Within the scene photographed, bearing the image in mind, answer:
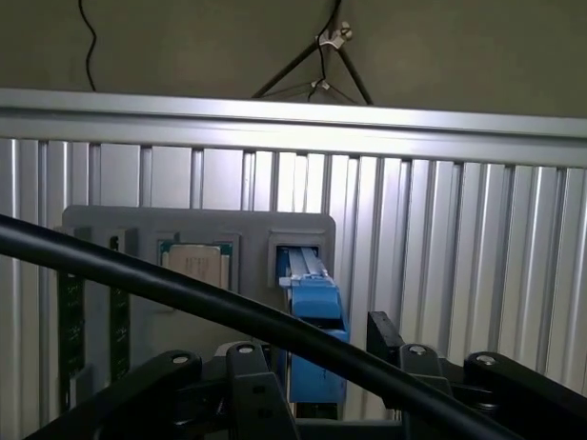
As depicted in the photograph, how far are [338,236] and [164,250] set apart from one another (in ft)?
0.427

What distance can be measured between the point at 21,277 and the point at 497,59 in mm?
1300

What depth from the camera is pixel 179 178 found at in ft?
0.942

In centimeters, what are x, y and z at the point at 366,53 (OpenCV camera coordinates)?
(21.9, -49.9, 112.3)

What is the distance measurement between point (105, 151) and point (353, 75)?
24.41 inches

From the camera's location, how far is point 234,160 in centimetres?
28.7

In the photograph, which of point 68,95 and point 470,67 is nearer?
point 68,95

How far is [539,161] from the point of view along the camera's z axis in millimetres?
287

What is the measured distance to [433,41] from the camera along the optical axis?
1.130 metres

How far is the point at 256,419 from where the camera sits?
72 millimetres

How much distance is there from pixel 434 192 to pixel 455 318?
0.101 m

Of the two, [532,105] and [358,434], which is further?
[532,105]

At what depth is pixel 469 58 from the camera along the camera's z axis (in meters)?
1.131

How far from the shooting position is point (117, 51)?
3.632 ft

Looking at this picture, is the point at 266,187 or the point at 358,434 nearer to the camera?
the point at 358,434

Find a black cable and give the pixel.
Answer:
[180, 296]

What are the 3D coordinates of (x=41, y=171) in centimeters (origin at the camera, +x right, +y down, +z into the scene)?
(-19.4, -3.7, 28.8)

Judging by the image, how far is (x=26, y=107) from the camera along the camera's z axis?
0.281 metres
